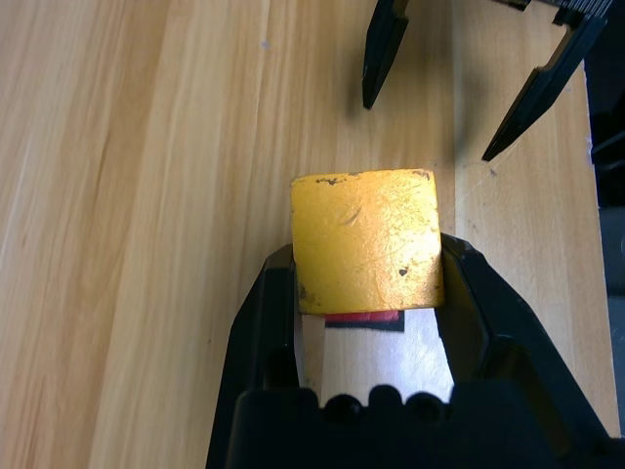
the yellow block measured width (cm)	4.4
